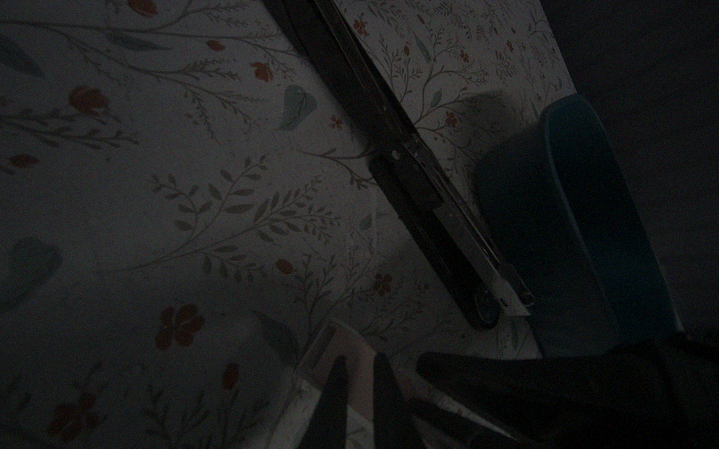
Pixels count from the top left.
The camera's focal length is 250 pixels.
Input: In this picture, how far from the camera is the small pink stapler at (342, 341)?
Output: roughly 11.1 cm
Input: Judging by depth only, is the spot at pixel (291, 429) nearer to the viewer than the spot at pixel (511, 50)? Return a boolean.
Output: true
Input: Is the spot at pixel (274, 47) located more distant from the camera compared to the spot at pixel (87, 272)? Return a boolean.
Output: true
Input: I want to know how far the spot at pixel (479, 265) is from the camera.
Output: roughly 17.3 cm
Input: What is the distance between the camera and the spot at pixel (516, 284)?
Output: roughly 17.6 cm
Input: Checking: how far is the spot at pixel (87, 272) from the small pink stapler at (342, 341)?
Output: roughly 10.0 cm
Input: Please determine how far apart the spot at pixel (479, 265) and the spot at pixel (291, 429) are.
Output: roughly 14.1 cm
